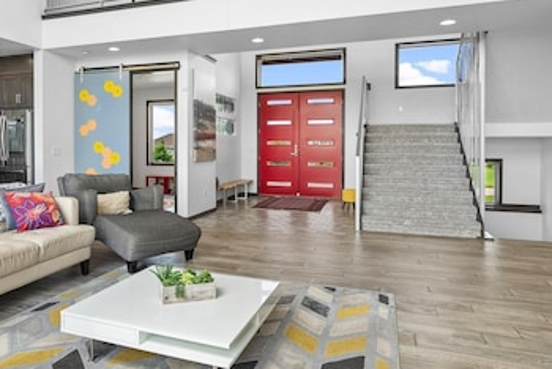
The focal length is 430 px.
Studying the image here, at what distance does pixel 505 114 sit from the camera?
7837 millimetres

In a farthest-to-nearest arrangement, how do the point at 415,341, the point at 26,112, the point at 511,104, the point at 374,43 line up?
the point at 374,43 > the point at 511,104 > the point at 26,112 > the point at 415,341

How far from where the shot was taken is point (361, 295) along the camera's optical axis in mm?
3597

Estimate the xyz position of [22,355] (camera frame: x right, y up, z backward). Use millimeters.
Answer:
(-1398, -940, -2232)

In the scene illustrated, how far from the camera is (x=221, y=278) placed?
2.86 meters

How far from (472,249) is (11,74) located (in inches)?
269

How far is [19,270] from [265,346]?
1852 millimetres

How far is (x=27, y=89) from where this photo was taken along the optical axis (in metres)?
6.10

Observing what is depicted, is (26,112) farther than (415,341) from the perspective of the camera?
Yes

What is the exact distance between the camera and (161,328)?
2.03 m

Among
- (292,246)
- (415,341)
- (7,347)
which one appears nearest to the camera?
(7,347)

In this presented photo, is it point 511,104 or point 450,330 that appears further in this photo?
point 511,104

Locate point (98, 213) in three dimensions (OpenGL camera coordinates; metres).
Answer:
(-1.82, -0.29, -4.18)

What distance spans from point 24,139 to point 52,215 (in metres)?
3.35

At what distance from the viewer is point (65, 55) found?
6.40 meters

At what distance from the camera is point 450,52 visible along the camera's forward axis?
8931mm

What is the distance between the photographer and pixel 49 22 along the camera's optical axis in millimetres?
5780

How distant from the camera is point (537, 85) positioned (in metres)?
7.64

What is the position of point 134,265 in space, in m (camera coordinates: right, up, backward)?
(-1.32, -0.74, -3.86)

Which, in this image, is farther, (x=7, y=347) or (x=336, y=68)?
(x=336, y=68)

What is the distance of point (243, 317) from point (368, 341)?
94 cm

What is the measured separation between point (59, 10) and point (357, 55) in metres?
6.00

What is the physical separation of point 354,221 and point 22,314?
16.7 ft
